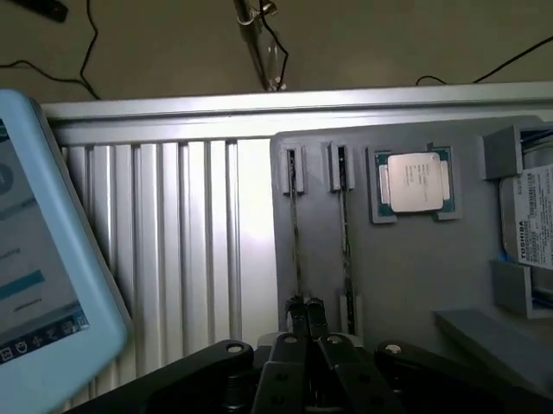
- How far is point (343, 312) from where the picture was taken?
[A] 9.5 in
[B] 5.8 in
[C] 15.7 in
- A
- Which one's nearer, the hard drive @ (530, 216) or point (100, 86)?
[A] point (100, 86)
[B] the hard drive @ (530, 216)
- B
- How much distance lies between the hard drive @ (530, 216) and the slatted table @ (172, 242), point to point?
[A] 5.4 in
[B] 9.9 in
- B
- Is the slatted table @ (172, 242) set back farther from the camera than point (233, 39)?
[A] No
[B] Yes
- A
